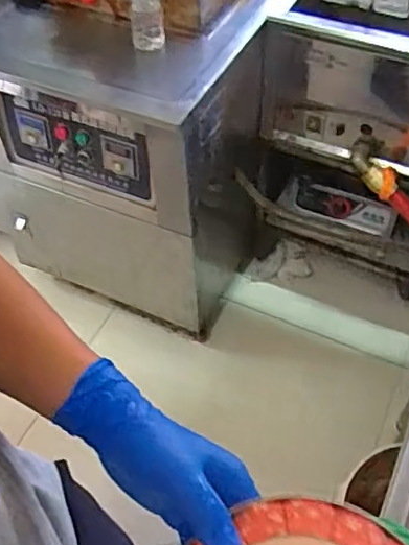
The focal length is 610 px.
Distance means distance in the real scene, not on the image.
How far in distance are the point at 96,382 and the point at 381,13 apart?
1265mm

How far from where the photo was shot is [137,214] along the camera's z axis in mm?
1403

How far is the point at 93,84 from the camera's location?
119.2 cm

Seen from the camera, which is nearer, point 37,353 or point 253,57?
point 37,353

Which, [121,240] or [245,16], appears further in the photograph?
[121,240]

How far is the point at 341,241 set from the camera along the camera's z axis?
1.80 metres

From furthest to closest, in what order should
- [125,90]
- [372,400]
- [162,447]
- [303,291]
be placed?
1. [303,291]
2. [372,400]
3. [125,90]
4. [162,447]

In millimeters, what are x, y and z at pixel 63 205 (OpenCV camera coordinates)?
(-353, -169, 1520)

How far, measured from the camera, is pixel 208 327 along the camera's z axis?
1.88m

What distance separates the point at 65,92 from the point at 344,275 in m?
1.11

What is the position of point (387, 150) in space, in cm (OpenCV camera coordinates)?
(44.4, -29.6, 149.0)

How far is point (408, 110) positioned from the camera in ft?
4.50

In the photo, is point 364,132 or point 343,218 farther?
point 343,218

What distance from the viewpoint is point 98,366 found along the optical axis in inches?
17.09

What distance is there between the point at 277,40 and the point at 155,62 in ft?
0.88

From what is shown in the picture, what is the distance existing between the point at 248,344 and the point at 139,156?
0.79m

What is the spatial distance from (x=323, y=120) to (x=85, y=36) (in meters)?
0.60

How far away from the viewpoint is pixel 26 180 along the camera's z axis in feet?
4.94

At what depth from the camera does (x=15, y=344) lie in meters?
0.43

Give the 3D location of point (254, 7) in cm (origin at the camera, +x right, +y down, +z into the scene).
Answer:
(11.3, -60.1, 138.2)

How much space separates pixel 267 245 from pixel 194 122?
0.70 metres

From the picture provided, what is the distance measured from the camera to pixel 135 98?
3.816 ft

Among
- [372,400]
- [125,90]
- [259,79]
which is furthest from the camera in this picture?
[372,400]
